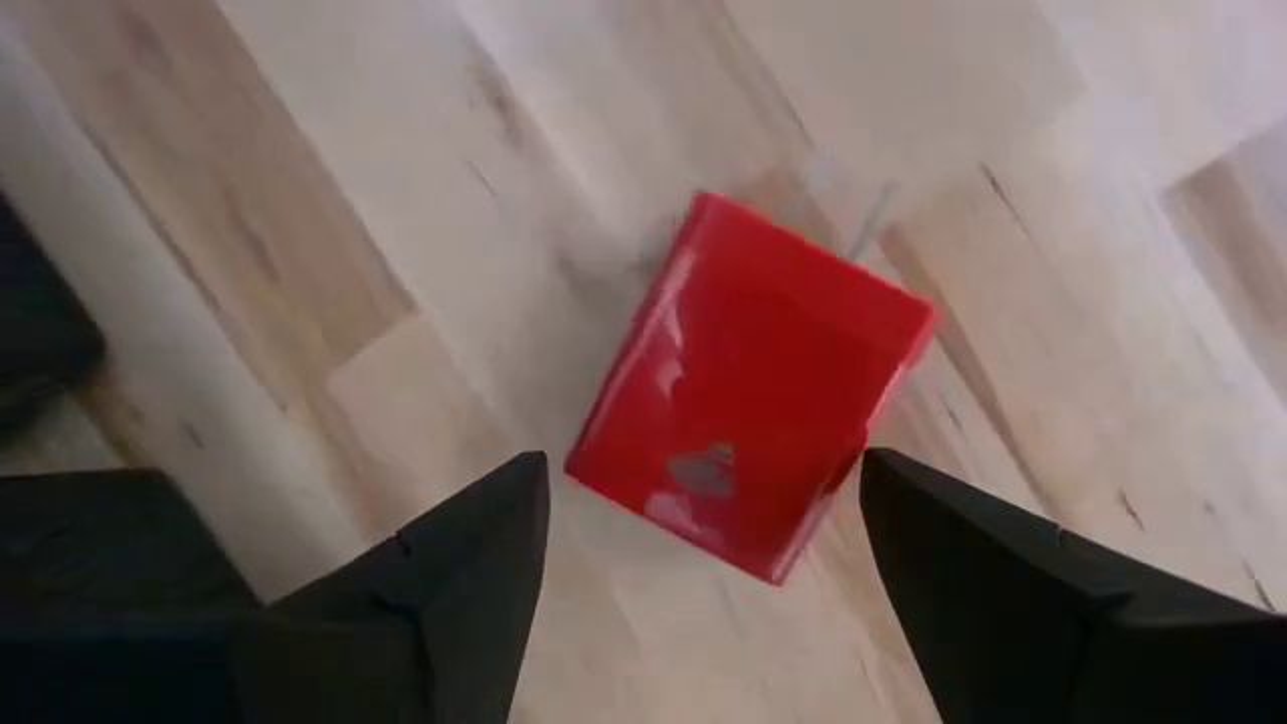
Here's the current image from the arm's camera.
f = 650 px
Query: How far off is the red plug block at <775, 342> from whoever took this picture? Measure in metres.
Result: Approximately 0.103 metres.
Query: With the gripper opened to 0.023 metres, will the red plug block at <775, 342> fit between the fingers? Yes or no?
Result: no
